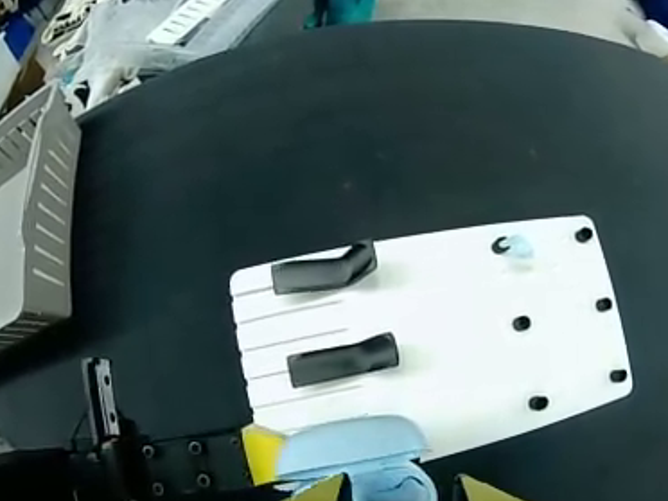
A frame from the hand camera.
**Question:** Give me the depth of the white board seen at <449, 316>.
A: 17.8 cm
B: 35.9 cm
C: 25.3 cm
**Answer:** C: 25.3 cm

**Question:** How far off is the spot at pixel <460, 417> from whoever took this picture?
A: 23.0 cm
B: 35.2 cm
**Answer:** A: 23.0 cm

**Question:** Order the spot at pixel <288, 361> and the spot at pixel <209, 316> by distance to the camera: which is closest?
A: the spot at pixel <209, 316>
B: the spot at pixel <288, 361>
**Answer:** B: the spot at pixel <288, 361>

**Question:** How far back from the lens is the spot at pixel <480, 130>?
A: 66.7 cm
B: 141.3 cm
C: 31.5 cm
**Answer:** C: 31.5 cm

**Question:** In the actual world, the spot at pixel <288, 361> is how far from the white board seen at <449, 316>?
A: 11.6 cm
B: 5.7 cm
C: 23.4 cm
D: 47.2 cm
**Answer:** A: 11.6 cm

